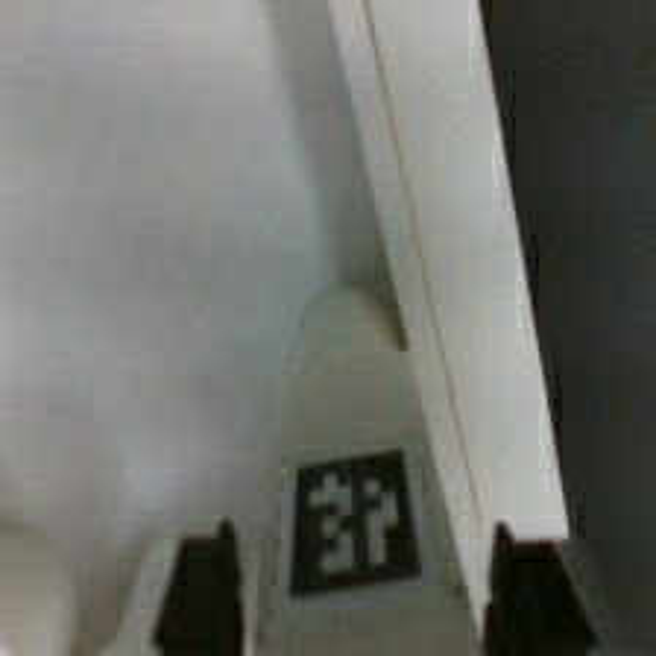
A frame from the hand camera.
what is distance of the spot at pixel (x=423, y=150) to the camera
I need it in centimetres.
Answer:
10
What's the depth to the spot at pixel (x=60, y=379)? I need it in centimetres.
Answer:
14
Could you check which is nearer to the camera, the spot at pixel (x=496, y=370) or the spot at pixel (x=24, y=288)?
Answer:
spot at pixel (x=496, y=370)
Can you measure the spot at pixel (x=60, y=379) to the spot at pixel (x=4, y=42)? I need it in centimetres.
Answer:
5
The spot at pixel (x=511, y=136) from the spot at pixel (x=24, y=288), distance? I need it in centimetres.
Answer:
14
